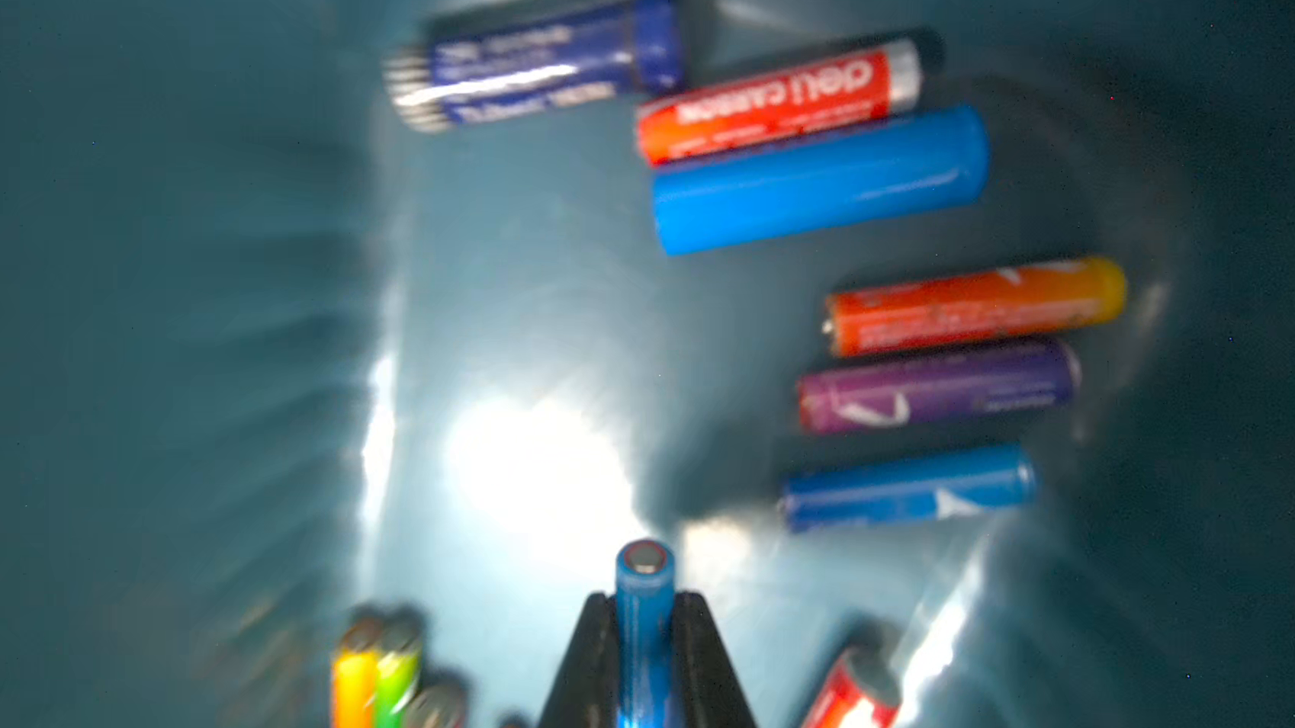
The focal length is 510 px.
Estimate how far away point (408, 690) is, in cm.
13.1
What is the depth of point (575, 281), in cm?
10.0
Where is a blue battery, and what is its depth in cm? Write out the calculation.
Pixel: (897, 168)
Edges: (655, 216), (988, 149)
Span in the image = √((988 − 655)² + (216 − 149)²) = 340 px
Physical span ≈ 5.0 cm
Distance = focal length × physical span / span in the image = 510 × 5.0 / 340 = 7.5 cm
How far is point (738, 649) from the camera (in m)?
0.119
